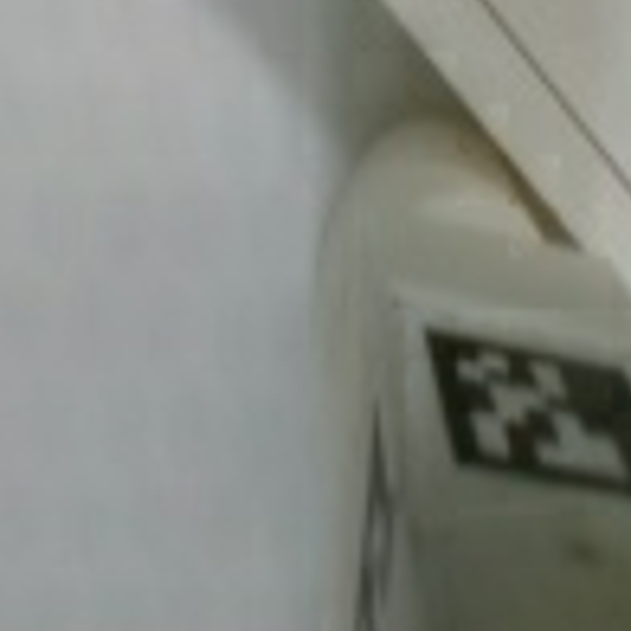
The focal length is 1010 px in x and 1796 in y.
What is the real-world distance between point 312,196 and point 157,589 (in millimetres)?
42

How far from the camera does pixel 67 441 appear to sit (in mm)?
154

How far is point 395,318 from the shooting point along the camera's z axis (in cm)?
9.7

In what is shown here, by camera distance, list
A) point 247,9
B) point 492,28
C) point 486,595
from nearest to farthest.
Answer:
1. point 486,595
2. point 492,28
3. point 247,9

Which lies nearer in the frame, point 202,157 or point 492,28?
point 492,28

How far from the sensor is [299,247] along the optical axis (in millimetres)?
150

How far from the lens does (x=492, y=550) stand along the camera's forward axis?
68mm

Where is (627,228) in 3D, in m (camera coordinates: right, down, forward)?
(0.040, -0.006, 0.126)

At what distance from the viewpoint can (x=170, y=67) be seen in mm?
145

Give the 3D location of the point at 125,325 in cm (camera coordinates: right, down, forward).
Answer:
(-2.7, 0.1, 15.1)

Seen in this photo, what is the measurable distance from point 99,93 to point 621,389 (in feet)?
0.267

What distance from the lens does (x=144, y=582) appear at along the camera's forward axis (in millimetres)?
158

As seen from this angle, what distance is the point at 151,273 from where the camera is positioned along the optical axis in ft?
0.493

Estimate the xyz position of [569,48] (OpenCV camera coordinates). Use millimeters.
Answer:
(31, -18, 121)

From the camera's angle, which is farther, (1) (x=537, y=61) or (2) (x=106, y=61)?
(2) (x=106, y=61)

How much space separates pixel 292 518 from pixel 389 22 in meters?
0.045

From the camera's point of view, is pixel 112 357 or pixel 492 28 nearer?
pixel 492 28

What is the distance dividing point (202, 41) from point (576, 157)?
0.175 ft

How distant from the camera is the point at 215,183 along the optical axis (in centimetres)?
14.8

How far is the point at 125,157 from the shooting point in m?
0.147

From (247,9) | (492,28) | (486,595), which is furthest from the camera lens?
(247,9)

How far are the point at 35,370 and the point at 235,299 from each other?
0.029 m
